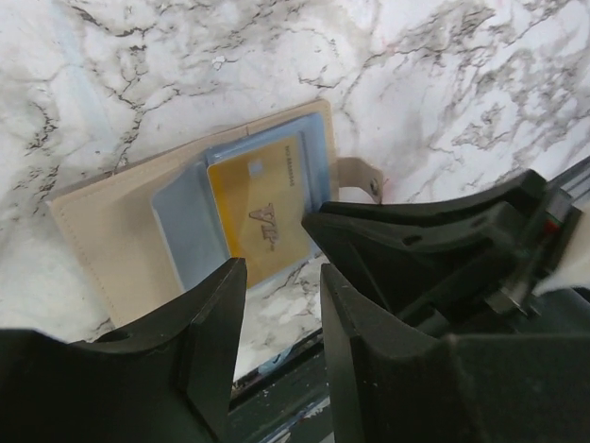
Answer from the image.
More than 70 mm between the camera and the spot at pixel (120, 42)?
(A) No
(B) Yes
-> (B)
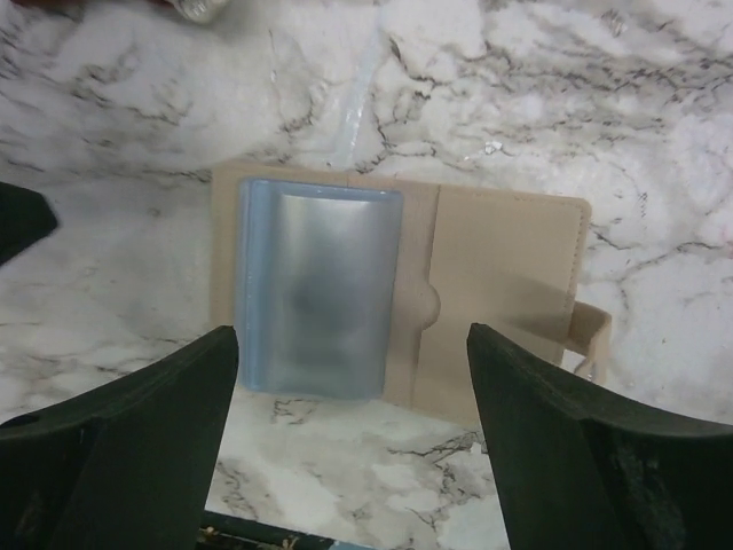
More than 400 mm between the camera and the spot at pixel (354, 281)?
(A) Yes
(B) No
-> (B)
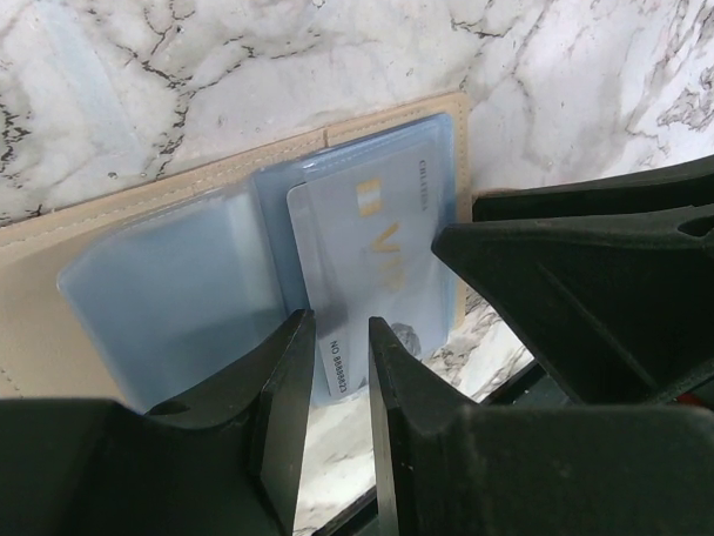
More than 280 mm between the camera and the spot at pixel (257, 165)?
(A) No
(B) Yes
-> (A)
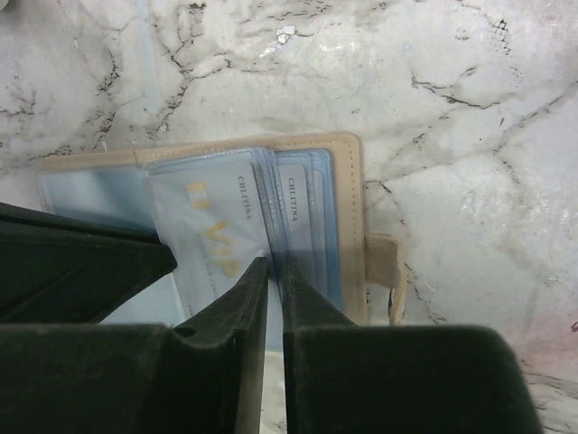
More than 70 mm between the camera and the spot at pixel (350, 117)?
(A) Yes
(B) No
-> (A)
